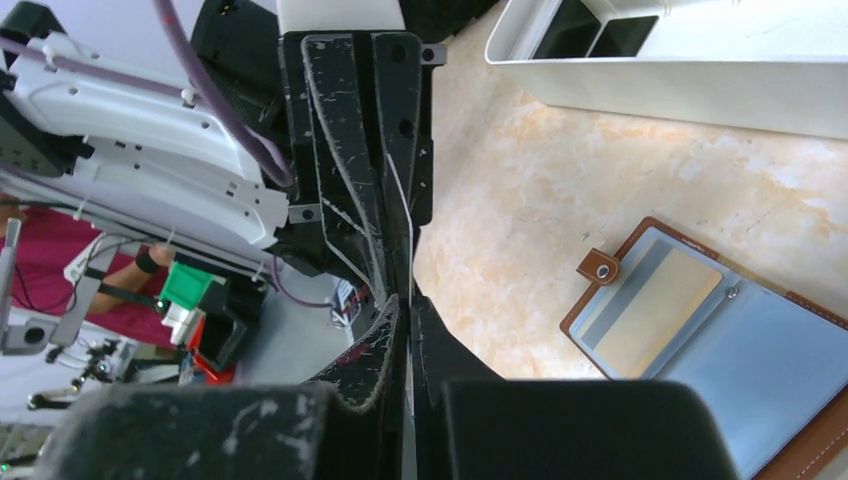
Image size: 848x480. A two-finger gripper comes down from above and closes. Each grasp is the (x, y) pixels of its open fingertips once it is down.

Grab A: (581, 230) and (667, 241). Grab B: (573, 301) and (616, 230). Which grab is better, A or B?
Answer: B

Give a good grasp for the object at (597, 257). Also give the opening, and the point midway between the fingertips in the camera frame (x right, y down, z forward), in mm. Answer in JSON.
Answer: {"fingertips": [[588, 296], [621, 243]], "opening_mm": 45, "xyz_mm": [130, 20, 310]}

